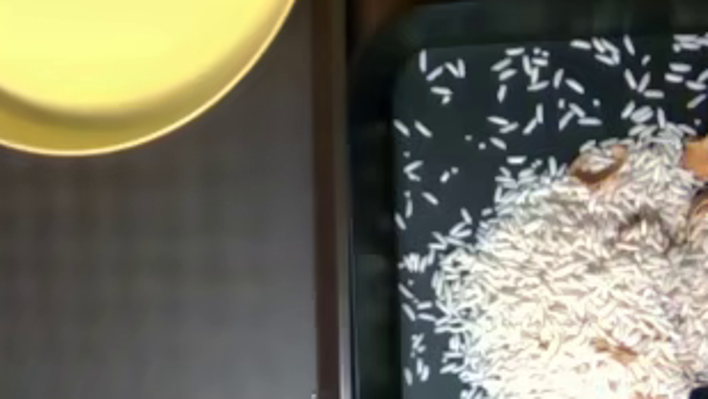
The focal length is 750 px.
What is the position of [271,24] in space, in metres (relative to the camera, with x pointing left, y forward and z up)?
(0.029, 0.251, 0.060)

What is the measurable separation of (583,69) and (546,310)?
0.080 m

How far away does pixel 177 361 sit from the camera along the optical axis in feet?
0.929

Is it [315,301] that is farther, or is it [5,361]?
[5,361]

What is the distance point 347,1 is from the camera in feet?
0.847

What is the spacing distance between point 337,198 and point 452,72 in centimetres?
5.8

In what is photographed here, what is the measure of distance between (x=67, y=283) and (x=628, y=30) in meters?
0.223

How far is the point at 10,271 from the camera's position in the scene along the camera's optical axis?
0.950ft

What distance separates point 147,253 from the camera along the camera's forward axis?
27.9cm

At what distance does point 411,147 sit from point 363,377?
8.3 cm

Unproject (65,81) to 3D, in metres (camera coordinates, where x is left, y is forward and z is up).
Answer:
(0.110, 0.275, 0.045)

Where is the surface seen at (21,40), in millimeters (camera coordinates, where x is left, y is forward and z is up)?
(128, 275, 61)

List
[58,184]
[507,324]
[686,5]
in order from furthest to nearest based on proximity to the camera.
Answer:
[58,184] > [507,324] > [686,5]

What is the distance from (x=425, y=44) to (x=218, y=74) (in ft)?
0.238

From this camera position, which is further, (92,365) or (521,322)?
(92,365)

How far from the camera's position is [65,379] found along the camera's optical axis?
0.957 ft

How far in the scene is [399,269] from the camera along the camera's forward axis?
267 mm

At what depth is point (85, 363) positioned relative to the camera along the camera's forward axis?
11.40 inches

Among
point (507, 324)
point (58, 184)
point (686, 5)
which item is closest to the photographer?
point (686, 5)

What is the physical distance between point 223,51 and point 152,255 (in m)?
0.082

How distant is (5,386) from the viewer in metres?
0.297

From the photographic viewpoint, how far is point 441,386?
269 mm

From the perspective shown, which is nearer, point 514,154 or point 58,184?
point 514,154
